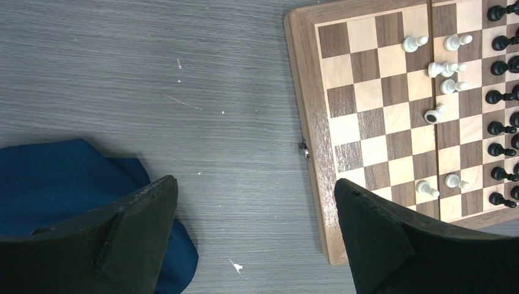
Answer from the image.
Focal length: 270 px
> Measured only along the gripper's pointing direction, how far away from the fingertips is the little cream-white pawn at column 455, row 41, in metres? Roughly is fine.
~0.18 m
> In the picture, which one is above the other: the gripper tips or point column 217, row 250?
The gripper tips
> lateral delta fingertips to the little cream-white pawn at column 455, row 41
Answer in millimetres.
Right: 207 mm
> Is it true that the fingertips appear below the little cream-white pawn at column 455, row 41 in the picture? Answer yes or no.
Yes
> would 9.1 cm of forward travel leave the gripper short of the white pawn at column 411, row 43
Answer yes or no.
Yes
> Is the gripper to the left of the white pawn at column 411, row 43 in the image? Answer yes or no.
Yes
